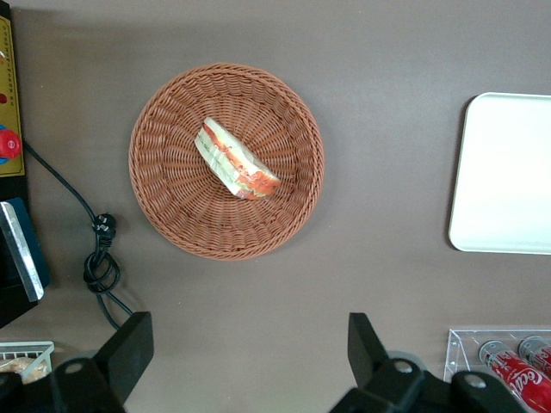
- Please report the distance between the lens and the basket at (171, 215). (Unit: cm) Roughly is fine. Digits only.
= 53
- The surface at (20, 392) or the sandwich: which one is nearer the camera?
= surface at (20, 392)
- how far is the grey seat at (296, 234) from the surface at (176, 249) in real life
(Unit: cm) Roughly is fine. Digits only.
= Can't see any grey seat.
- Next, the distance between the surface at (219, 107) and the surface at (48, 185). (Unit: cm) Roughly is fine. Digits only.
= 32
- In this picture, how far from the camera is the tray at (508, 171) (cm)? Roughly is fine. Digits only.
= 56
- Let me know the depth of the surface at (318, 218). (Unit: cm) Roughly is fine. Digits only.
= 57
